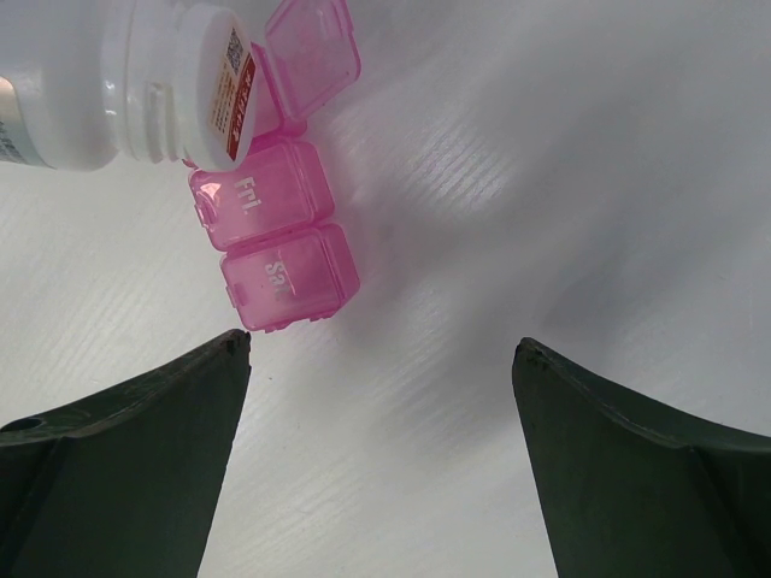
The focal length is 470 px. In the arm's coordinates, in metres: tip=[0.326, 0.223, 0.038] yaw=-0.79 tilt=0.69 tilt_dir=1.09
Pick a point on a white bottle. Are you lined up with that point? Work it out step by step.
White bottle: pixel (146, 78)
Spot straight below the gripper: (393, 326)
Error right in the picture ≈ -0.040 m
Error up in the picture ≈ 0.072 m
Picture right, in the arm's axes = (cos(yaw), sin(yaw)) = (cos(-0.79), sin(-0.79)) = (0.704, -0.710)
Picture up, in the arm's axes = (-sin(yaw), cos(yaw)) = (0.710, 0.704)
Move = error right × picture right + error up × picture up = -0.040 × (0.704, -0.710) + 0.072 × (0.710, 0.704) = (0.023, 0.079) m
New position = tip + move = (0.326, 0.223) + (0.023, 0.079) = (0.349, 0.302) m
Distance to move = √(0.023² + 0.079²) = 0.082 m
Lined up (within 0.02 m)? 0.082 ≥ 0.02, so no
